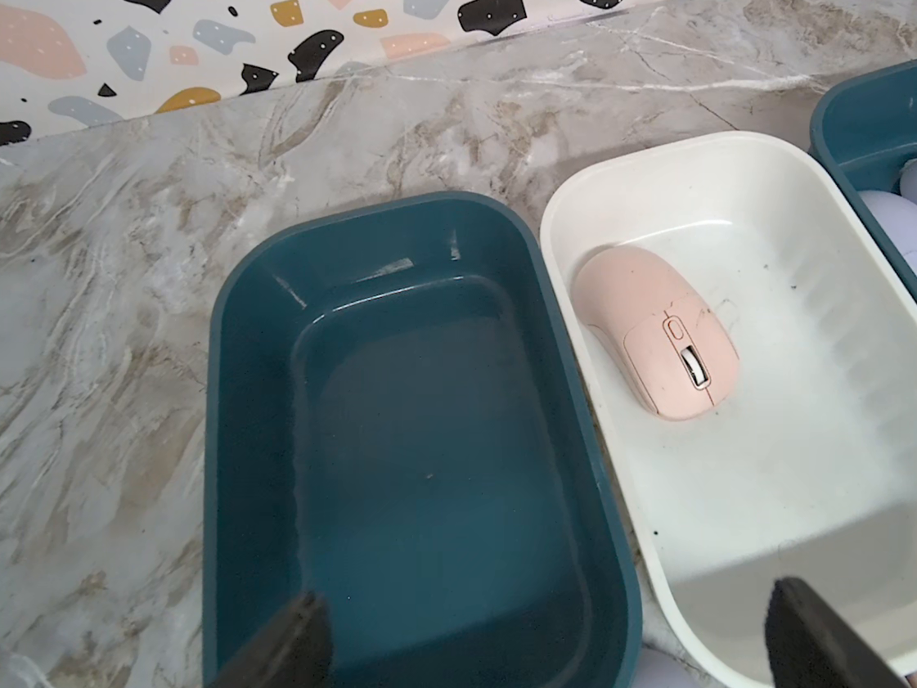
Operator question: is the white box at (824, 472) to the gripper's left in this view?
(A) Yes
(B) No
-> (B)
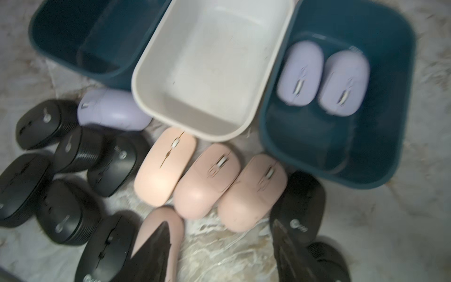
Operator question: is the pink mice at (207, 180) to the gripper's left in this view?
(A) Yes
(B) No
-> (A)
